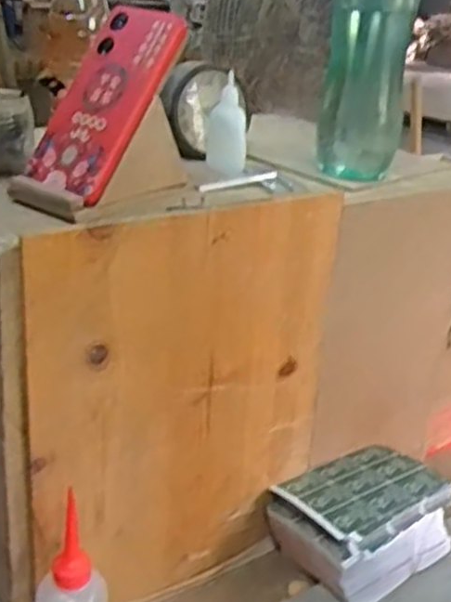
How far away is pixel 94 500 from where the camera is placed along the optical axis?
2.029ft

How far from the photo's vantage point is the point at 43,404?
554mm

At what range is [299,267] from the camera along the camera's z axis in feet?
2.08

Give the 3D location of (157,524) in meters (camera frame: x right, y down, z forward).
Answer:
(-0.061, 0.199, 0.669)

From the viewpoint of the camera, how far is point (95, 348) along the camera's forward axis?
1.823 feet

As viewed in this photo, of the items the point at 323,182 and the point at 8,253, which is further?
the point at 323,182

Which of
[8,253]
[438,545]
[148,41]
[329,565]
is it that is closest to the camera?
[8,253]

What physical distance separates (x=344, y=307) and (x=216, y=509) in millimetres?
224

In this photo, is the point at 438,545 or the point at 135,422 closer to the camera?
the point at 135,422

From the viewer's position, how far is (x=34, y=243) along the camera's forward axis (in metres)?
0.49

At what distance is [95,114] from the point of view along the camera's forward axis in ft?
1.86

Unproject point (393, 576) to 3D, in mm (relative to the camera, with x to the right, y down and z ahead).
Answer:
(161, 262, 716)

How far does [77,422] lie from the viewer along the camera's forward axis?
1.884 ft

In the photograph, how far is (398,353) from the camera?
756 mm

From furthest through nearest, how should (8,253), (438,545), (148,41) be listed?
(438,545)
(148,41)
(8,253)

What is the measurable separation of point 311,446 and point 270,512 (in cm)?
7.7

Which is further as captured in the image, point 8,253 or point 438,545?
point 438,545

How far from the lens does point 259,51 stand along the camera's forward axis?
160.6 cm

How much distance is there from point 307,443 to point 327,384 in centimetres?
6.5

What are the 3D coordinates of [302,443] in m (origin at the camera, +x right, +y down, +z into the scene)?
(0.077, 0.142, 0.747)

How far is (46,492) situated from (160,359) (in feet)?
0.45

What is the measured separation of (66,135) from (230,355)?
225 mm

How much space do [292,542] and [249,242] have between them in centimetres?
29.7
